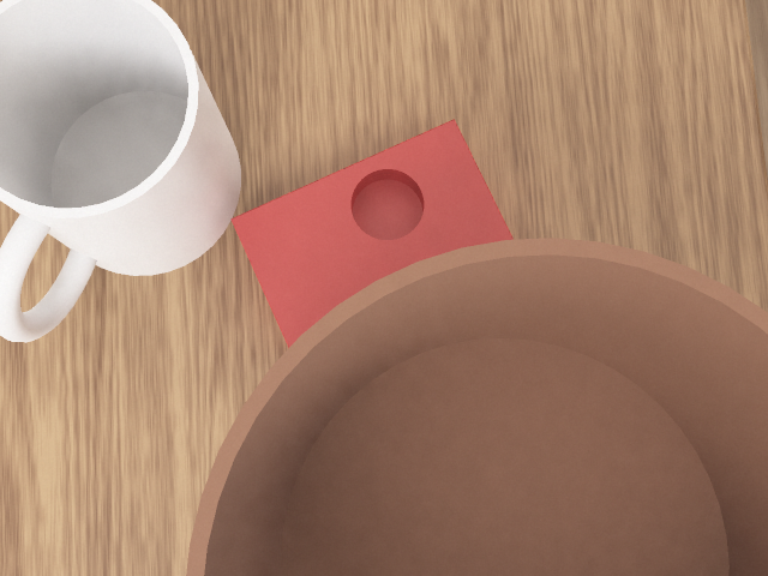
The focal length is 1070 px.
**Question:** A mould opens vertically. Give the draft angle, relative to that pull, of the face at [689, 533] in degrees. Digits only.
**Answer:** 90

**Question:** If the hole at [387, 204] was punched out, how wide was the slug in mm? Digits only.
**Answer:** 26

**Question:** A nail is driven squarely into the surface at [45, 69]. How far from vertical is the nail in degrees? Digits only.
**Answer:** 90

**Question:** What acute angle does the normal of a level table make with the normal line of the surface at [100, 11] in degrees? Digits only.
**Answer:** 90

